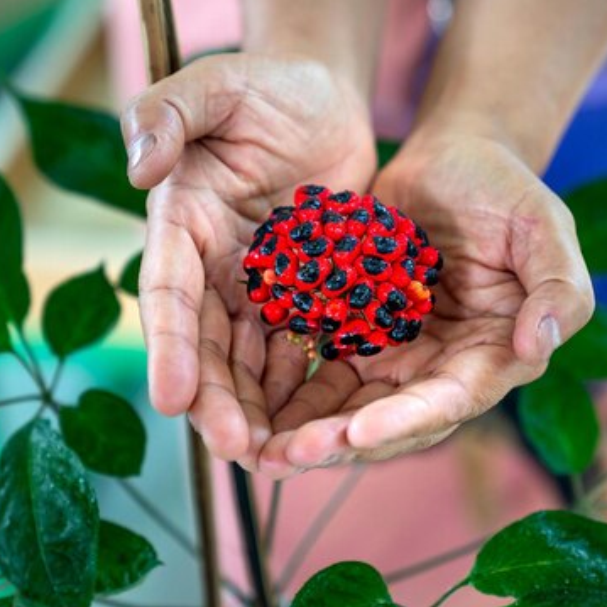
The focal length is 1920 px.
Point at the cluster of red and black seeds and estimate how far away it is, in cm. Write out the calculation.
Location: (342, 273)
Edges: (251, 246), (433, 298)
Span in pixels = √((433 - 251)² + (298 - 246)²) = 189 px
Physical span ≈ 6.5 cm
Depth = focal length × physical span / span in pixels = 1920 × 6.5 / 189 = 66.0 cm
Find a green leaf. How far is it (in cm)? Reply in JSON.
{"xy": [570, 557], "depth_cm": 60.4}
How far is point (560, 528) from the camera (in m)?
0.61
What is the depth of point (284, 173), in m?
0.71
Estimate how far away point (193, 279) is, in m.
0.63
